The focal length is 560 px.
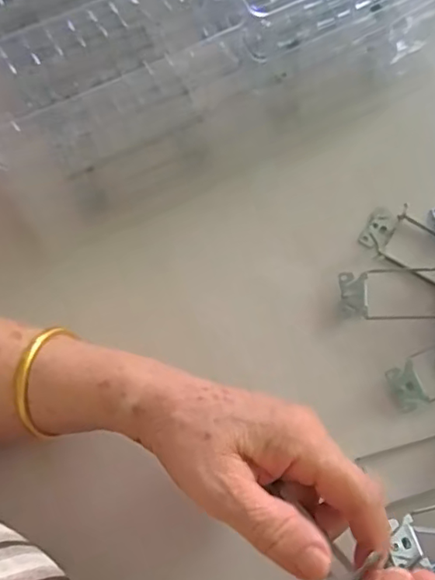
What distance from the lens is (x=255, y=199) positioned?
431mm

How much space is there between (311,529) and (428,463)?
5.62 inches

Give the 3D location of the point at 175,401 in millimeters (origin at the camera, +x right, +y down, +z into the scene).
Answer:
(-21, 58, 286)

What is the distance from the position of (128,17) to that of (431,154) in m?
0.233

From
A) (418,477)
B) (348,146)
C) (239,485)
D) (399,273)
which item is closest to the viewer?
(239,485)

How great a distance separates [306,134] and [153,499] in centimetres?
29.4

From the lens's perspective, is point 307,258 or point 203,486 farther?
point 307,258

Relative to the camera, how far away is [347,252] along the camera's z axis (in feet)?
1.348

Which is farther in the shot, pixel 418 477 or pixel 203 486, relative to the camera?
pixel 418 477

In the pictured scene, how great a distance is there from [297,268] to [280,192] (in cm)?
6.1

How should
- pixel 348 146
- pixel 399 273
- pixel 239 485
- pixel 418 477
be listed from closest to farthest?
pixel 239 485, pixel 418 477, pixel 399 273, pixel 348 146

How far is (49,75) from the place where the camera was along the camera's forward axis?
37.6 centimetres

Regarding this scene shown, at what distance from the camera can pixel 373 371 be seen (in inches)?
14.72

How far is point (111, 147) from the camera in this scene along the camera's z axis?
14.90 inches

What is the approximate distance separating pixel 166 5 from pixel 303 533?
327 millimetres

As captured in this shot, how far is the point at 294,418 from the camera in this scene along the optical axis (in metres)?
0.272

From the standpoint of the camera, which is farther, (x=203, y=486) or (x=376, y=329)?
(x=376, y=329)

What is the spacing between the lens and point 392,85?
446 millimetres

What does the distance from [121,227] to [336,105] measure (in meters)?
0.190

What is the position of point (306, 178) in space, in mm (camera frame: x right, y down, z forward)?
(69, -83, 432)

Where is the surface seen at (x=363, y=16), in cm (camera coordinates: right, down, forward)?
(9.8, -17.6, 38.1)

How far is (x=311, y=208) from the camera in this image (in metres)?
0.424

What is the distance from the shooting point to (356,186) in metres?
0.426
